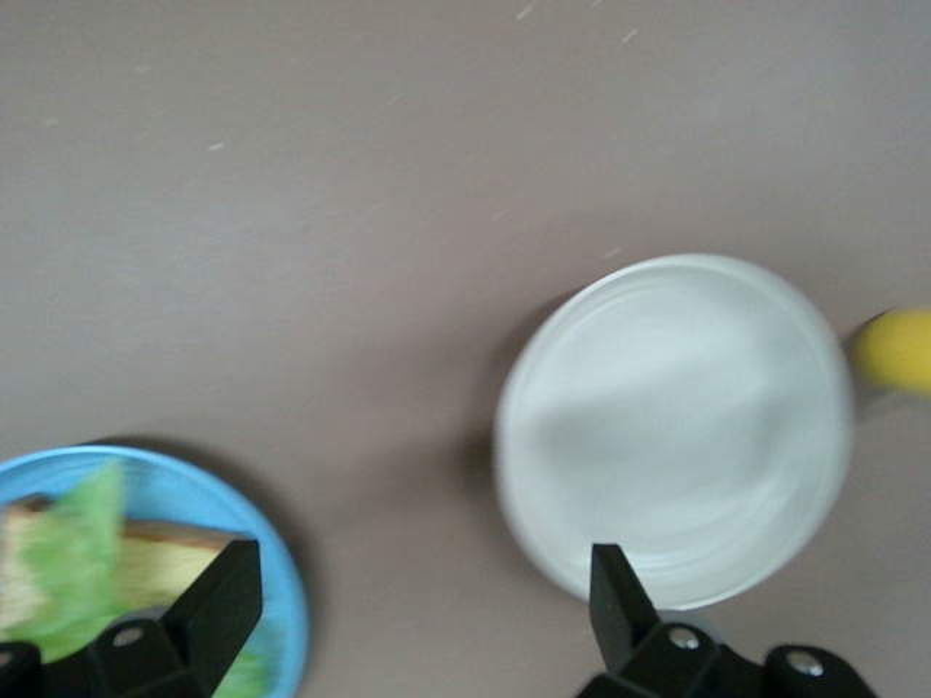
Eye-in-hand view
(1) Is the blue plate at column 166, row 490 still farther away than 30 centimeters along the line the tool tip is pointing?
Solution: No.
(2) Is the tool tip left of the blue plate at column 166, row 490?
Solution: No.
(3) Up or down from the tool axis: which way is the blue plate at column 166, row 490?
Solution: Down.
